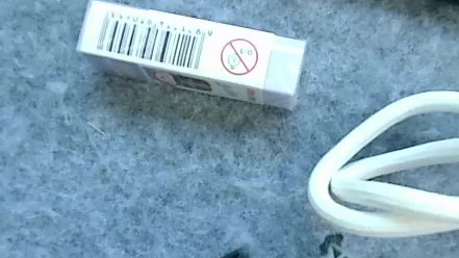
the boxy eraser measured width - 19 millimetres
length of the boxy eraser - 59 millimetres
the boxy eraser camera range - 123 millimetres
